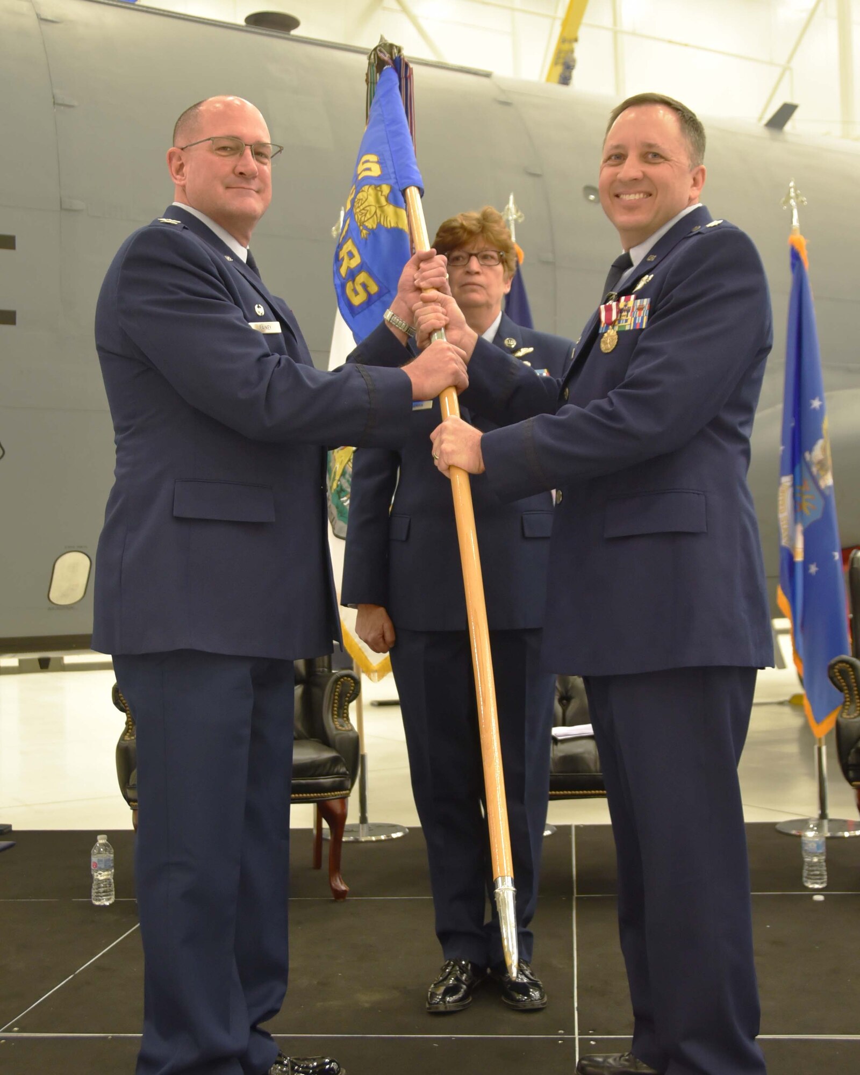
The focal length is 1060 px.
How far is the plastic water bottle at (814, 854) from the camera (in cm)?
320.3
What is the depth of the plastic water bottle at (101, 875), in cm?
315.6
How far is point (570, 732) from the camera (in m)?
3.461
